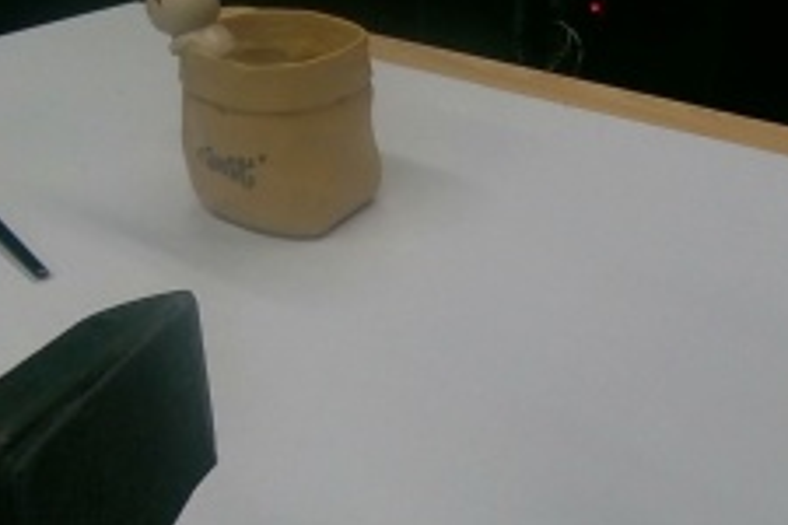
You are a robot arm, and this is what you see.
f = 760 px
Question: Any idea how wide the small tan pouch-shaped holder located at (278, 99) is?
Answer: 7.6 centimeters.

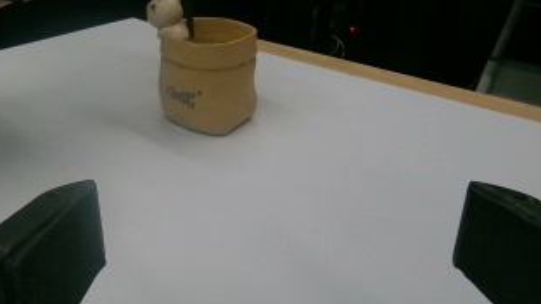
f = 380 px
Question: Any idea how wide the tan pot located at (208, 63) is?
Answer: 7.7 centimeters.

